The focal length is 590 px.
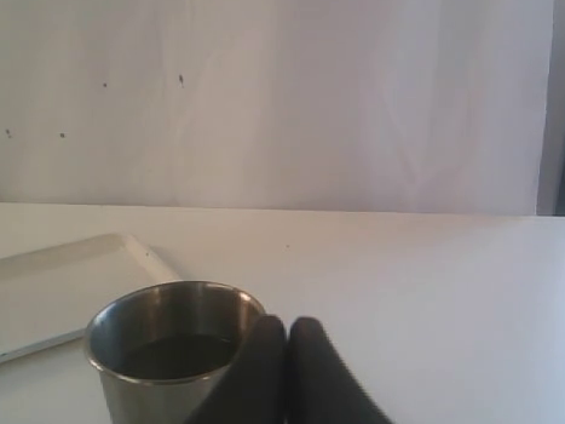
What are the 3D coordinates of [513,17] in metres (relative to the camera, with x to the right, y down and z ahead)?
(0.247, -0.207, 0.645)

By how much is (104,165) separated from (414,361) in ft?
1.607

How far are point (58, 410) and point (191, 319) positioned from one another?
0.168m

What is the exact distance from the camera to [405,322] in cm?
51.2

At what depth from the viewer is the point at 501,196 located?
0.723 meters

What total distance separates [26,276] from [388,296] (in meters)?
0.366

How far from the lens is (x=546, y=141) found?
28.98 inches

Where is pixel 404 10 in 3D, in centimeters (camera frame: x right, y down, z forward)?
(13.3, -21.9, 65.4)

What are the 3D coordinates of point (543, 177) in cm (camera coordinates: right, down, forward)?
(32.8, -4.3, 75.6)

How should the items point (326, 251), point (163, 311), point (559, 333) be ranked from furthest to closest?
point (326, 251) > point (559, 333) > point (163, 311)

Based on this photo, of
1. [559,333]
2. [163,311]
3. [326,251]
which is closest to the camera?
[163,311]

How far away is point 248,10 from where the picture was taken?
67.4cm

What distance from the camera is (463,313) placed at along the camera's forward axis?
1.720ft

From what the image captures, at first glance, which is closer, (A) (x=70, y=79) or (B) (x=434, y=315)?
(B) (x=434, y=315)

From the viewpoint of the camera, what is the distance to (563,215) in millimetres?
777

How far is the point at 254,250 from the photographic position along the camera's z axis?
2.157 ft

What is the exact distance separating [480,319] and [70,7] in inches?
22.16

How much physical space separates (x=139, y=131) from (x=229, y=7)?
7.48 inches

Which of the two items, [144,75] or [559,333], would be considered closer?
[559,333]

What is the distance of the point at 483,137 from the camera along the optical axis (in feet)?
2.291

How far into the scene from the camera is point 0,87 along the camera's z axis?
2.465 ft

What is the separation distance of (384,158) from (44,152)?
0.436 meters

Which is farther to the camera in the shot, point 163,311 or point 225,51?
point 225,51
